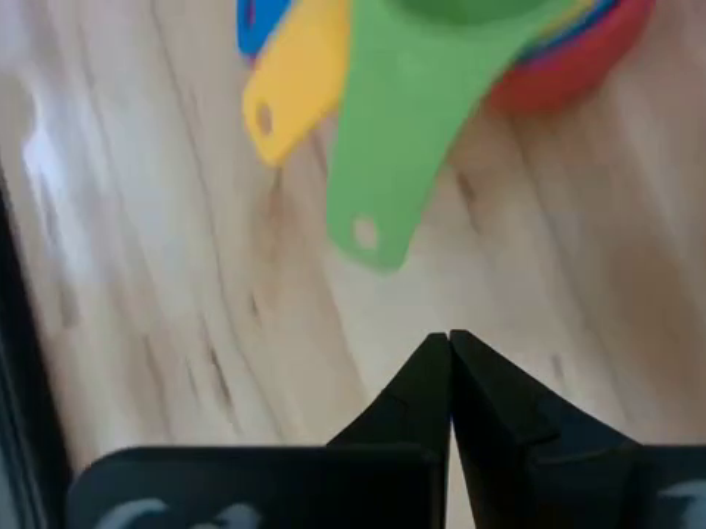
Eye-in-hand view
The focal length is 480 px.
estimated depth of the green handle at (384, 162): 0.13 meters
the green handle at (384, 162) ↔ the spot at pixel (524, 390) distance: 0.08 meters
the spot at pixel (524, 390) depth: 0.07 meters
